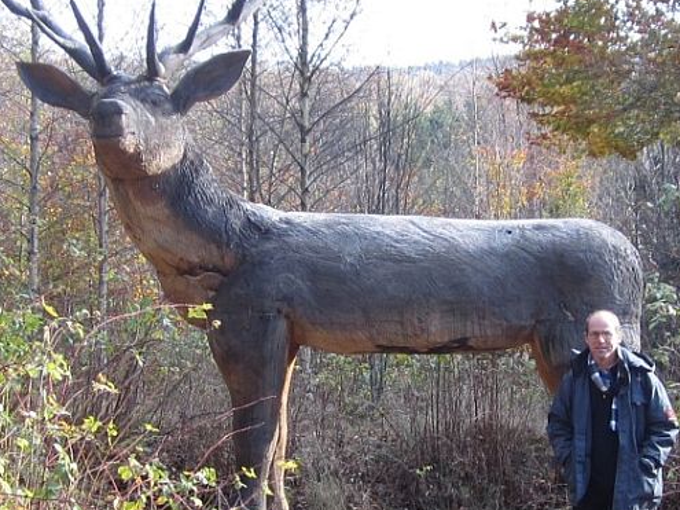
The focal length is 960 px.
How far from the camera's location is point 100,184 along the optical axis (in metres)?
10.0

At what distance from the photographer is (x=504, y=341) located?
15.5 ft

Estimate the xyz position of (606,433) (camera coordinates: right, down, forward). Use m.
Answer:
(1.12, 0.75, 4.01)

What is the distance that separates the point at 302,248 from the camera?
4.67 m

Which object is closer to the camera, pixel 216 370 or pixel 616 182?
pixel 216 370

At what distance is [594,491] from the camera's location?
161 inches

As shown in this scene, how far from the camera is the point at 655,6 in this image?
10.0 m

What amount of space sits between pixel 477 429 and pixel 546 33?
20.3ft

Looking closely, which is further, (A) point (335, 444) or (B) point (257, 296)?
(A) point (335, 444)

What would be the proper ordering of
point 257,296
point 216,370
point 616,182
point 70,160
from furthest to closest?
point 616,182, point 70,160, point 216,370, point 257,296

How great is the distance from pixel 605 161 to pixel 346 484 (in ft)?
53.9

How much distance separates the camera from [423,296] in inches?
182

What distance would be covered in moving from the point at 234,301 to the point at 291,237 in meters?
0.43

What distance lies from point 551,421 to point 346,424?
3.83 metres

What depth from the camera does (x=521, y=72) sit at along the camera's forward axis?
41.0 feet

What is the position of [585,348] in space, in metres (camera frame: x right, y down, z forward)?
(1.13, 0.43, 4.40)

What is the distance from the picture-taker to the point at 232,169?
435 inches

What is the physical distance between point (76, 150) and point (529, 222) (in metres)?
10.5

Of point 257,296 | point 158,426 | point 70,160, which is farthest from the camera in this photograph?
point 70,160

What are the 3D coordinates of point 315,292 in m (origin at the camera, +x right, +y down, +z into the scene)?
(-0.12, 0.18, 4.61)

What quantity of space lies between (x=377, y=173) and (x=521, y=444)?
8.88ft

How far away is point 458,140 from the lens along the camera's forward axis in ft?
80.5

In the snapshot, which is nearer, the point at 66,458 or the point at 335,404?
the point at 66,458
